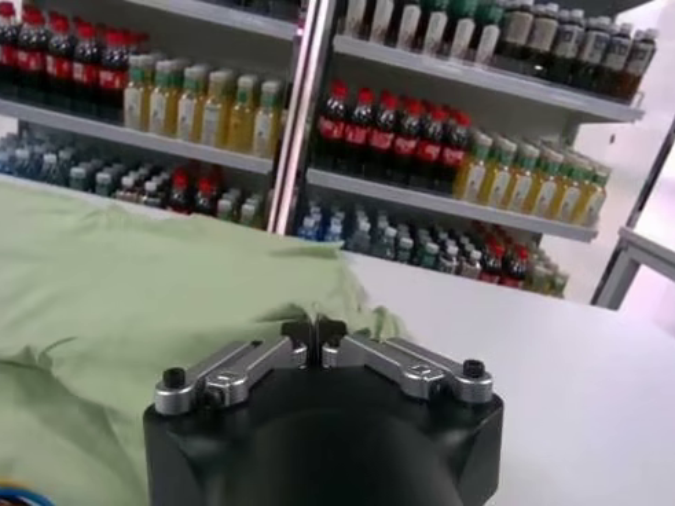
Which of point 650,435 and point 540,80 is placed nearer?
point 650,435

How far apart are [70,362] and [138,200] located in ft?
3.877

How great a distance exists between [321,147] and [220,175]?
0.371 metres

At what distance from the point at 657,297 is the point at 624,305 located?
0.449 feet

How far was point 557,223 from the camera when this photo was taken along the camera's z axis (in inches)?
52.78

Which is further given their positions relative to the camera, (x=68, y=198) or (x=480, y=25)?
(x=480, y=25)

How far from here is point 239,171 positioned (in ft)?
4.899

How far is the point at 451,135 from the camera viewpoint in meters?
1.289

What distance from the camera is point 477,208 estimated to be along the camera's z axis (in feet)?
4.312

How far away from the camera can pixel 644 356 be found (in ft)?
1.410

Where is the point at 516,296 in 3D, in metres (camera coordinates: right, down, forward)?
(0.196, 0.048, 0.504)

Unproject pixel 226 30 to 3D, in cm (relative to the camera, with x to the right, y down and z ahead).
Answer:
(-36.0, -71.6, 146.4)

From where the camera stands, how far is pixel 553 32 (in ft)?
4.014

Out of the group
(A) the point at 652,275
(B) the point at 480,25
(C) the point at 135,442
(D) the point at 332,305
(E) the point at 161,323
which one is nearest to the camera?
(C) the point at 135,442

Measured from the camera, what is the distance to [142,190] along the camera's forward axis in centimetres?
131.6

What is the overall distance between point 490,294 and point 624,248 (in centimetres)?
93.0

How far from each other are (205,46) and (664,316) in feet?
7.480

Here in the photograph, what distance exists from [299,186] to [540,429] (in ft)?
3.316

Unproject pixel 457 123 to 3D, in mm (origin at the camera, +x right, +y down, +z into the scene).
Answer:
(333, -362, 1285)

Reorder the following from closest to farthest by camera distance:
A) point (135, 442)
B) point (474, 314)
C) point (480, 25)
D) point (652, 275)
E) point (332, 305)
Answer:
point (135, 442)
point (332, 305)
point (474, 314)
point (480, 25)
point (652, 275)

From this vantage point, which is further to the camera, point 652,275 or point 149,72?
point 652,275

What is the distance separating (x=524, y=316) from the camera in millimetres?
456

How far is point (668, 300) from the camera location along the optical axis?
6.926 feet
